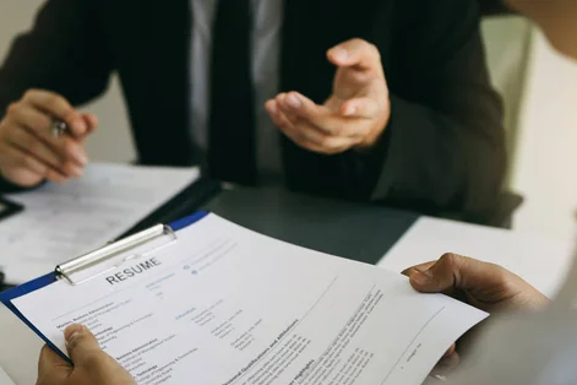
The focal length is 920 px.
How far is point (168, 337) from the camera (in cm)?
75.2
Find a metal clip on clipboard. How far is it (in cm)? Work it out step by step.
Position in the image: (115, 254)
Edges: (59, 276), (173, 231)
Size in pixels = sqrt((173 - 59)^2 + (276 - 231)^2) = 123 px
Real size ≈ 11.0 cm
Distance = focal length * real size / size in pixels = 920 * 11.0 / 123 = 82.3 cm
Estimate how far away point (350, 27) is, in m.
1.108
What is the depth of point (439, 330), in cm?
72.2
